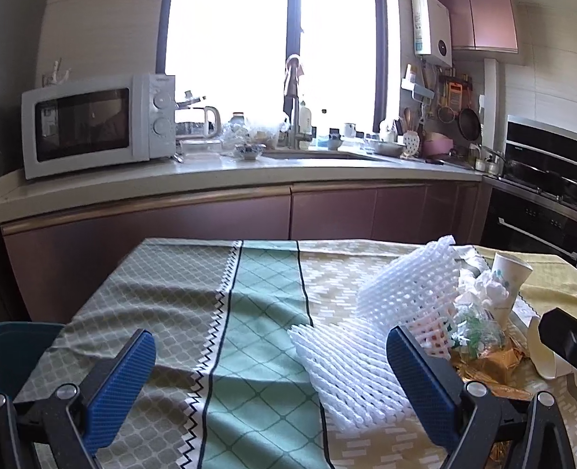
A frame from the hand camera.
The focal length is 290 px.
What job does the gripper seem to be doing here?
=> Possibly clearing trash off the table
I'd like the distance from the camera to the counter at (220,171). I need it in centimetres. Number only.
=> 62.4
Is the microwave at (93,125) or the spot at (453,80) the nearer one?
=> microwave at (93,125)
Depth to the cup at (508,280), please. I need it in centimetres. Number only.
=> 26.1
camera distance: the spot at (349,338) less than the point at (350,381)?
=> No.
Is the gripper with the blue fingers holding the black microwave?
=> No, the microwave is white and sits on the counter.
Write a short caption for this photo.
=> Blue gripper fingers over a cluttered kitchen table
